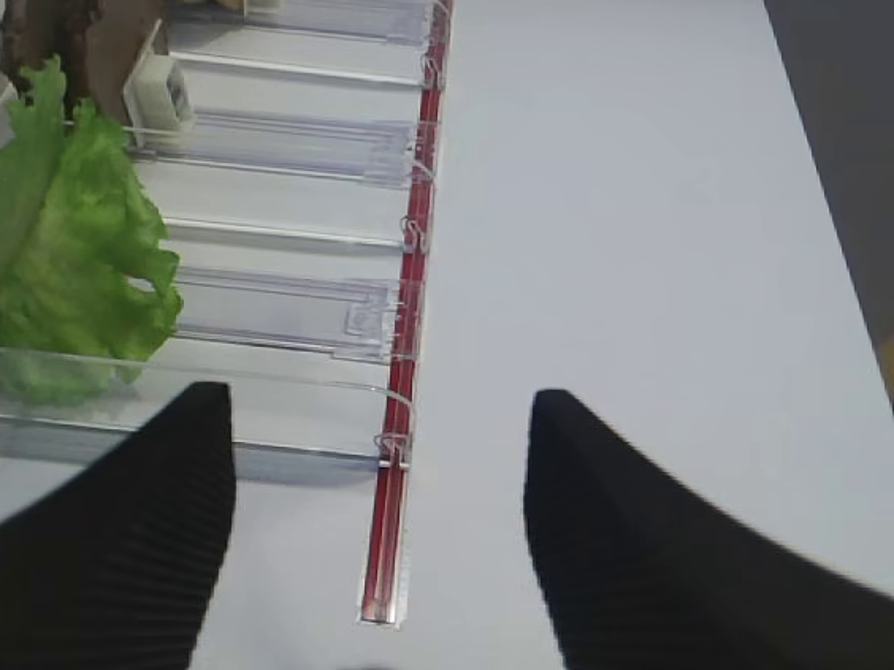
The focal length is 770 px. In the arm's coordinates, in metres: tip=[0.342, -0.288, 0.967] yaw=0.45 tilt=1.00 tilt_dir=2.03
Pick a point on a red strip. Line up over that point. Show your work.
Red strip: pixel (392, 483)
Going straight down, the gripper lands at: (392, 635)
Gap right in the image ≈ 0.001 m
Gap up in the image ≈ 0.052 m
Image right, in the arm's axes = (cos(yaw), sin(yaw)) = (cos(0.45), sin(0.45)) = (0.900, 0.435)
Image up, in the arm's axes = (-sin(yaw), cos(yaw)) = (-0.435, 0.900)
Move = gap right × image right + gap up × image up = 0.001 × (0.900, 0.435) + 0.052 × (-0.435, 0.900) = (-0.022, 0.047) m
Target = tip + move = (0.342, -0.288) + (-0.022, 0.047) = (0.320, -0.241) m
Length of the move = √((-0.022)² + 0.047²) = 0.052 m
Already lined up (within 0.02 m)? 0.052 ≥ 0.02, so no
